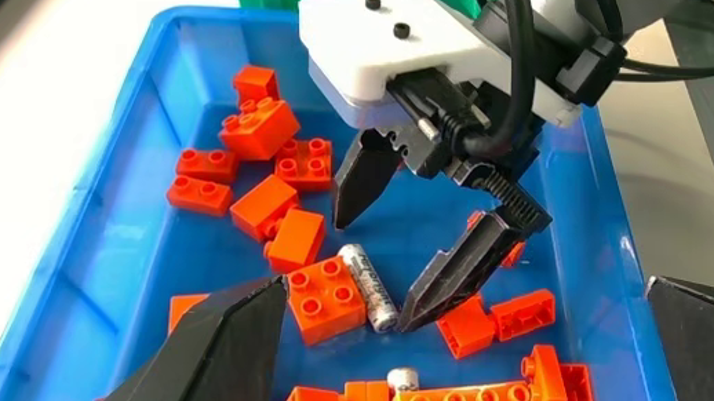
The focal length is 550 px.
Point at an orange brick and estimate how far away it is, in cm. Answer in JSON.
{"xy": [327, 303], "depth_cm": 22.9}
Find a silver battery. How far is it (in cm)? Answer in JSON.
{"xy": [382, 310], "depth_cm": 23.6}
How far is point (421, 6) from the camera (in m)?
0.183
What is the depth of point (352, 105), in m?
0.168
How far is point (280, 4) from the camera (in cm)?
29.6
